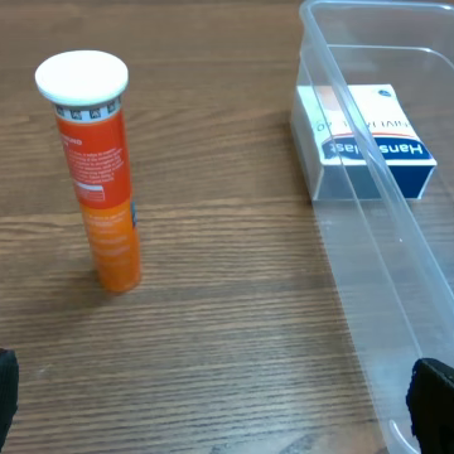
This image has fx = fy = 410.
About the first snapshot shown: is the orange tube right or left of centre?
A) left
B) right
A
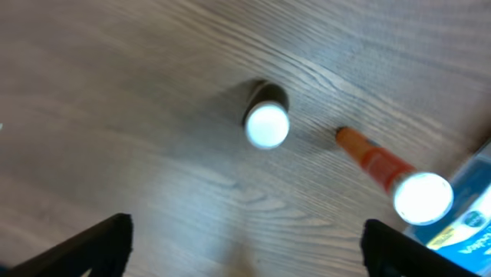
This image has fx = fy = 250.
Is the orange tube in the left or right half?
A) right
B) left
A
